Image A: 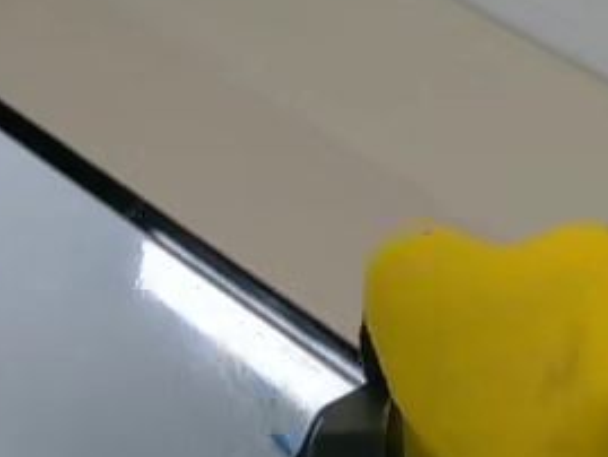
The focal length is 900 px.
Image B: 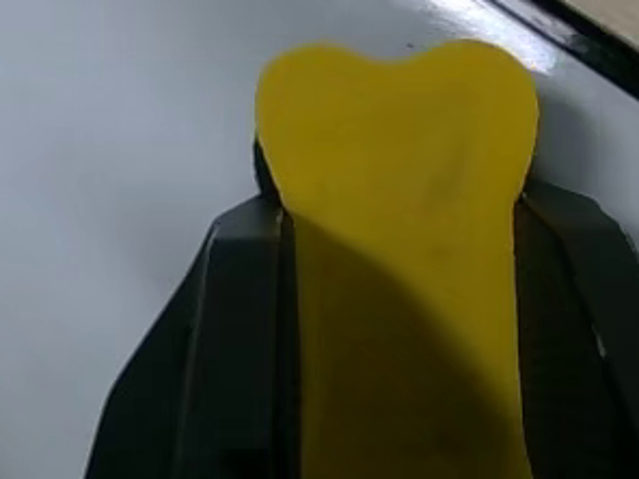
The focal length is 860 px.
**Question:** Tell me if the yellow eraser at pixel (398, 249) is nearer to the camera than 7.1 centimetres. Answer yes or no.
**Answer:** no

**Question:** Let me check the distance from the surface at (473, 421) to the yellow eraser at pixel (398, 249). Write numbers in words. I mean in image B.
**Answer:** two centimetres

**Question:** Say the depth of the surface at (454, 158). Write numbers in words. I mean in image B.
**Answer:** nine centimetres

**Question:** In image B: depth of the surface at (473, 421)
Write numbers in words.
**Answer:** nine centimetres

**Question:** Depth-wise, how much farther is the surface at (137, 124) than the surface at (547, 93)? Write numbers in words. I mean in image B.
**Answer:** two centimetres

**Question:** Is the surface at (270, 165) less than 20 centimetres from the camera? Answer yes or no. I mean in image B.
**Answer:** yes

